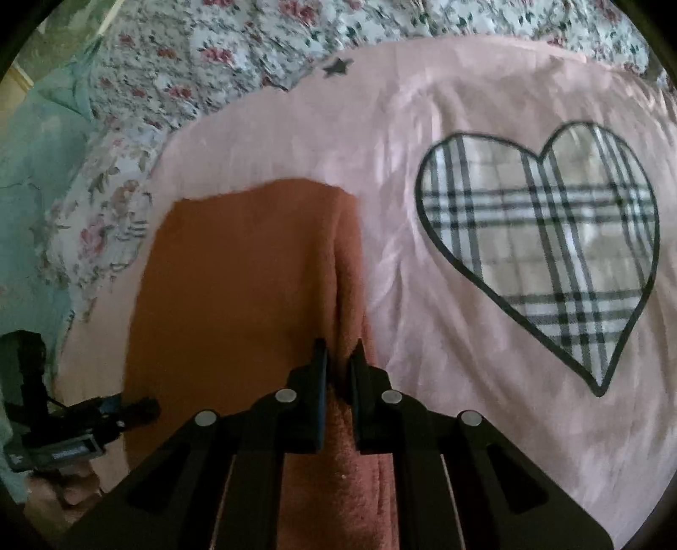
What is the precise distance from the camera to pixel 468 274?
0.473ft

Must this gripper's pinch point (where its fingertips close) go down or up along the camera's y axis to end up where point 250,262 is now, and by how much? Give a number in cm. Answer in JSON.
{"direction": "up", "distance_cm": 4.6}

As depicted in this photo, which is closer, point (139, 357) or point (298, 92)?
point (139, 357)

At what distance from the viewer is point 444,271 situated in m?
0.15

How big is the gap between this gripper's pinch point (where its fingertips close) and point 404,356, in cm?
4.0

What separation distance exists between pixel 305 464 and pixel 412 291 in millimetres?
114

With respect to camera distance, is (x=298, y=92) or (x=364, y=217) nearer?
(x=364, y=217)

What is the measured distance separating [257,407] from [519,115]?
260 millimetres

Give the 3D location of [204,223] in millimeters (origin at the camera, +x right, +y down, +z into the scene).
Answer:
(-106, -44, 187)

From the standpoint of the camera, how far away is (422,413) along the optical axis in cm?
6.7

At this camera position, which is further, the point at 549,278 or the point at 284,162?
the point at 284,162

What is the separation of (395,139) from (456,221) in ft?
0.29

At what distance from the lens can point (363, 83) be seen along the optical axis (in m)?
0.21

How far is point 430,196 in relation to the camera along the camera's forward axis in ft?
0.57

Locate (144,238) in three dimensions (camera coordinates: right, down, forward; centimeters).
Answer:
(-30.7, -6.4, 33.2)

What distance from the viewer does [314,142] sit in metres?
0.22

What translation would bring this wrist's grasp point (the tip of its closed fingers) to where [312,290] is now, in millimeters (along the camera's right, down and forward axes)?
(-12, -31, -3)

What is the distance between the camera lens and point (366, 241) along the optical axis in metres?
0.18

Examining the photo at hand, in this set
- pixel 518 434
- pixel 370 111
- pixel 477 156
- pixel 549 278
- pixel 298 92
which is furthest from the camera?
pixel 298 92

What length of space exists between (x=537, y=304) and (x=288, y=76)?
388 millimetres

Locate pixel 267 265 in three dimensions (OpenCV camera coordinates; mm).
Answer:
(-38, -8, 141)

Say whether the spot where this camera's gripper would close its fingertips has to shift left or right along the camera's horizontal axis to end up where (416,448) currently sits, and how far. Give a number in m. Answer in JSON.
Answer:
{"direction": "right", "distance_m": 0.019}

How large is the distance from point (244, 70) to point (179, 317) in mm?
376

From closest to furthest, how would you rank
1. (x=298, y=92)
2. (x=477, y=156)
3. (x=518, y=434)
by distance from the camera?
(x=518, y=434) < (x=477, y=156) < (x=298, y=92)

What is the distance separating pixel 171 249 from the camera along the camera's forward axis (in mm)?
195

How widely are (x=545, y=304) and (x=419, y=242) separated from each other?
3.63 inches

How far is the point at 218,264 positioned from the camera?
15.8 cm
